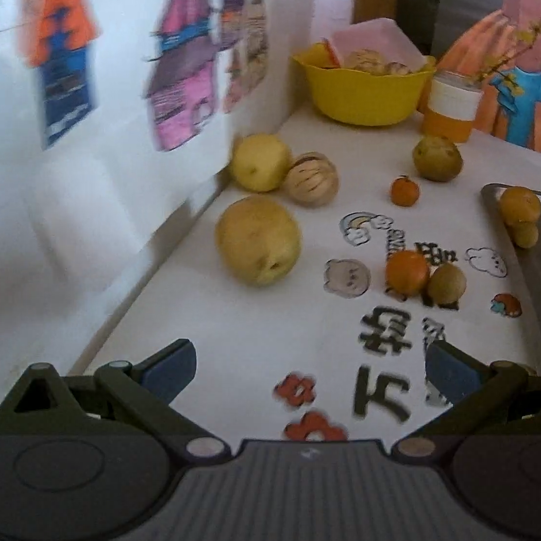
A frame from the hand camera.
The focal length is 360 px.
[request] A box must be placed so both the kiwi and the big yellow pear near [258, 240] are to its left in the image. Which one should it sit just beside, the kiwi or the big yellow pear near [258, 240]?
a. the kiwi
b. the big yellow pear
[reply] a. the kiwi
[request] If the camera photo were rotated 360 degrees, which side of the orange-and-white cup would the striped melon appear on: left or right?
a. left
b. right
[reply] a. left
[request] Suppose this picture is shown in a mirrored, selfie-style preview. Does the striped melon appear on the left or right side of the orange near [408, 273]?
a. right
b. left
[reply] a. right
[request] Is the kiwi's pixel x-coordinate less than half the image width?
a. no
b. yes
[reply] a. no
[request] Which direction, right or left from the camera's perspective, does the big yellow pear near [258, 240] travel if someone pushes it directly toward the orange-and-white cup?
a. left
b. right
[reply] b. right
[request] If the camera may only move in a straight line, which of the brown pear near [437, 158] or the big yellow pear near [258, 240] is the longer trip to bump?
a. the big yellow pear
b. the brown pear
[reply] b. the brown pear
